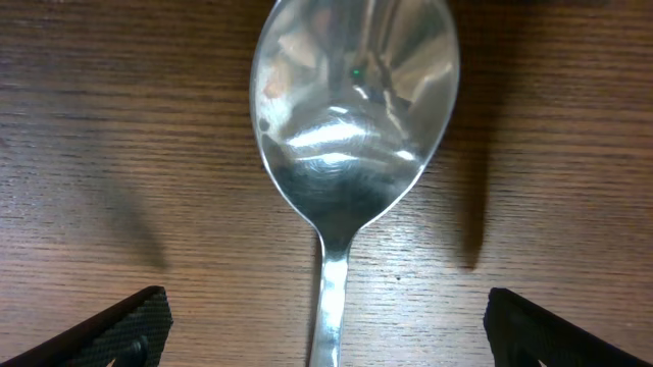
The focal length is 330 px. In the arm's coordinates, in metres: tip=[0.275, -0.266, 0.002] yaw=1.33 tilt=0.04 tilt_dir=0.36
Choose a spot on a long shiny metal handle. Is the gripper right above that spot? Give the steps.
Long shiny metal handle: at (324, 352)
Going straight down, the gripper lands at: (322, 281)
Error right in the picture ≈ 0.001 m
Error up in the picture ≈ -0.032 m
Picture right, in the arm's axes = (cos(yaw), sin(yaw)) = (cos(1.33), sin(1.33)) = (0.238, 0.971)
Picture up, in the arm's axes = (-sin(yaw), cos(yaw)) = (-0.971, 0.238)
Move = error right × picture right + error up × picture up = 0.001 × (0.238, 0.971) + (-0.032) × (-0.971, 0.238) = (0.031, -0.007) m
Goal = tip + move = (0.275, -0.266) + (0.031, -0.007) = (0.306, -0.273) m
Distance to move = √(0.031² + (-0.007)²) = 0.032 m
Lined up (within 0.02 m)? 0.032 ≥ 0.02, so no
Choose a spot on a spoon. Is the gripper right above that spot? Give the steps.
Spoon: at (357, 65)
Going straight down, the gripper lands at: (322, 281)
Error right in the picture ≈ 0.008 m
Error up in the picture ≈ 0.065 m
Picture right, in the arm's axes = (cos(yaw), sin(yaw)) = (cos(1.33), sin(1.33)) = (0.238, 0.971)
Picture up, in the arm's axes = (-sin(yaw), cos(yaw)) = (-0.971, 0.238)
Move = error right × picture right + error up × picture up = 0.008 × (0.238, 0.971) + 0.065 × (-0.971, 0.238) = (-0.061, 0.023) m
Goal = tip + move = (0.275, -0.266) + (-0.061, 0.023) = (0.214, -0.243) m
Distance to move = √((-0.061)² + 0.023²) = 0.065 m
Lined up (within 0.02 m)? 0.065 ≥ 0.02, so no
